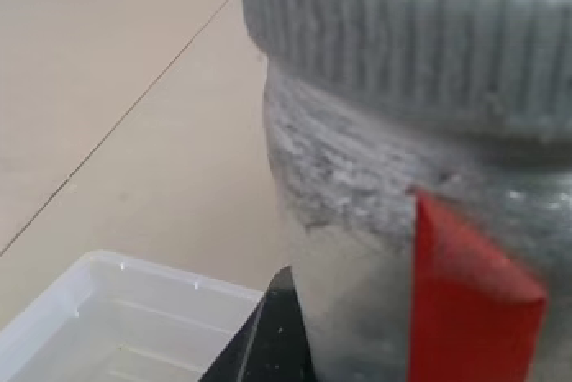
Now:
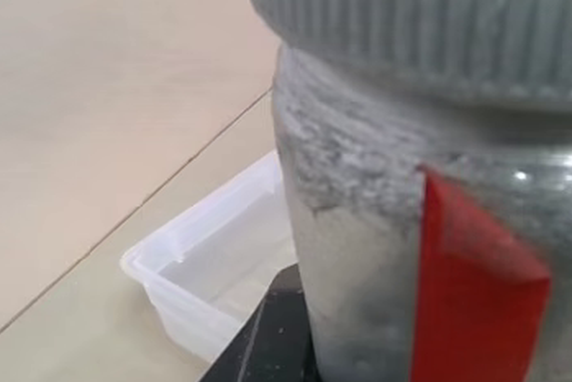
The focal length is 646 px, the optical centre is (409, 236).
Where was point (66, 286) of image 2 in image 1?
out of view
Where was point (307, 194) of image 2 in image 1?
moved
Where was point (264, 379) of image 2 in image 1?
on the gripper
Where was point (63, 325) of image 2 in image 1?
out of view
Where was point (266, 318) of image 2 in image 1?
on the gripper
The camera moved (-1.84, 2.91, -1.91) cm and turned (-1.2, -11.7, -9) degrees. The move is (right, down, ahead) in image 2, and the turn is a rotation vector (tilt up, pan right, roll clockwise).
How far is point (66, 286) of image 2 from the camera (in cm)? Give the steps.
In image 1: out of view, so can't triangulate
Depth ≈ 29.1 cm
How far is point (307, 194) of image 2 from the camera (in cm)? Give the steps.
In image 1: it moved, so can't triangulate
Depth ≈ 5.9 cm
